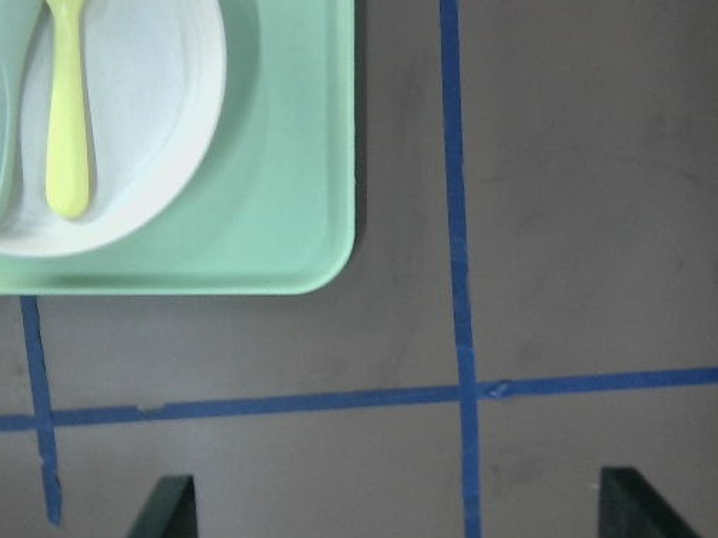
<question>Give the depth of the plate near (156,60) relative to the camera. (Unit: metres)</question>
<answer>0.346 metres</answer>
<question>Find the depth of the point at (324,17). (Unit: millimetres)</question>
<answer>349 millimetres</answer>
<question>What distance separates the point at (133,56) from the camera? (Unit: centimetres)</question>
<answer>34.6 centimetres</answer>
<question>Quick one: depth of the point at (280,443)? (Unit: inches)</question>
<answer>15.3 inches</answer>
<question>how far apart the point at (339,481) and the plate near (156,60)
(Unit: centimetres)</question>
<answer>25.8 centimetres</answer>
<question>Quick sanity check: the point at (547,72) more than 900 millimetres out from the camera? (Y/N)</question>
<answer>N</answer>
